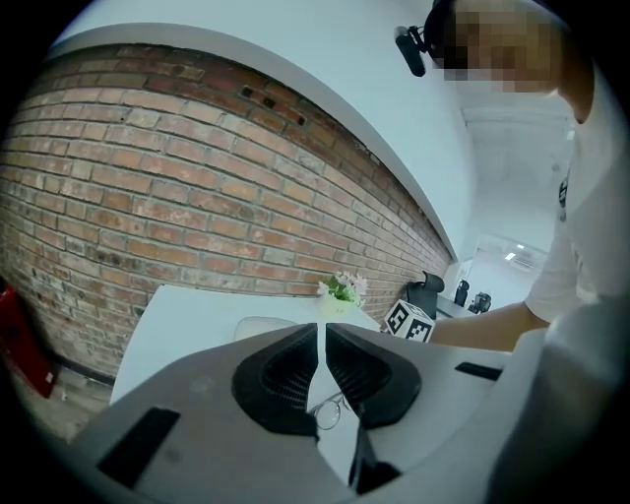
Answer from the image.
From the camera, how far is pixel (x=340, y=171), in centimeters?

53.3

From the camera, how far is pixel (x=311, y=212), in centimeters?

52.8

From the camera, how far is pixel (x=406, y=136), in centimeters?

46.3

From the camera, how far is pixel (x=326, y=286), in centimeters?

52.0

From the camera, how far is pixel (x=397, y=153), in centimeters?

46.4

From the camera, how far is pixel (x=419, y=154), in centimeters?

54.2

